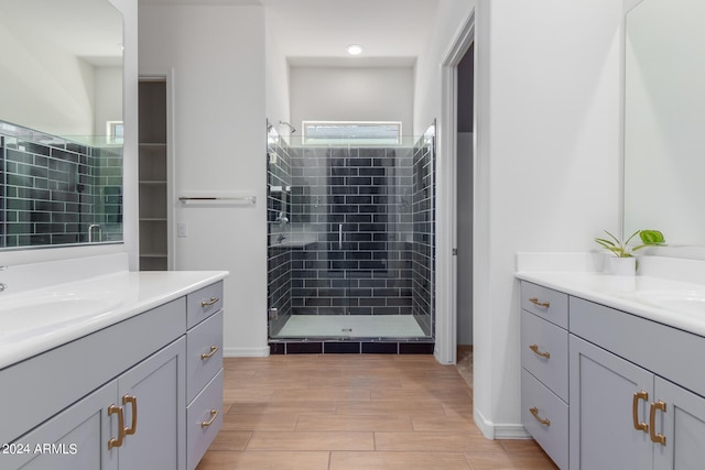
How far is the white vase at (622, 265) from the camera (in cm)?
178.7
